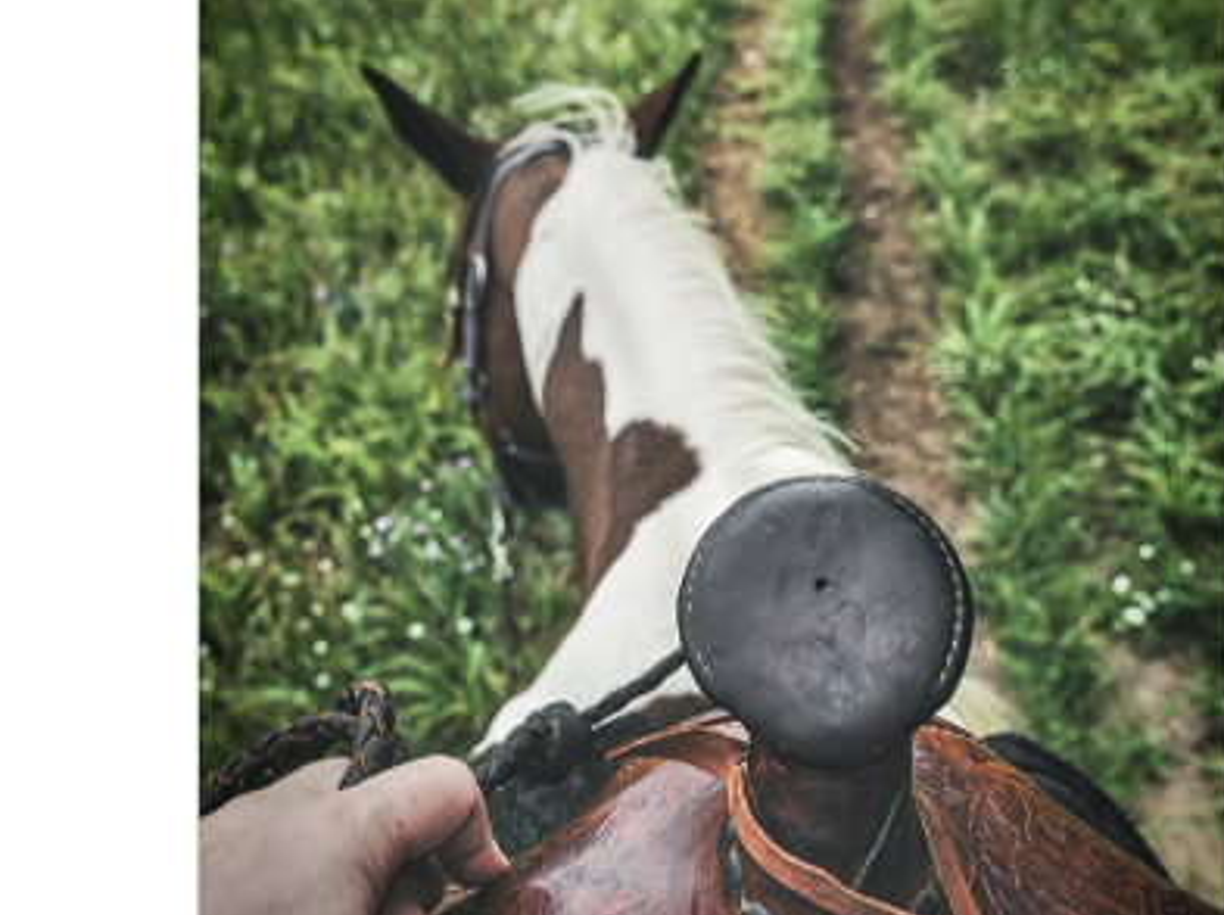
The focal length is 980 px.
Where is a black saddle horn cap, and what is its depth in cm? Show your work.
Location: (826, 617)
Edge pixels: (727, 511), (926, 720)
Size in the image = √((926 - 727)² + (720 - 511)²) = 289 px
Physical size ≈ 8.8 cm
Distance = focal length × physical size / size in the image = 980 × 8.8 / 289 = 29.8 cm
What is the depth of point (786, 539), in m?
0.304
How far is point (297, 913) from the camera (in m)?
0.323
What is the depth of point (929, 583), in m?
0.299
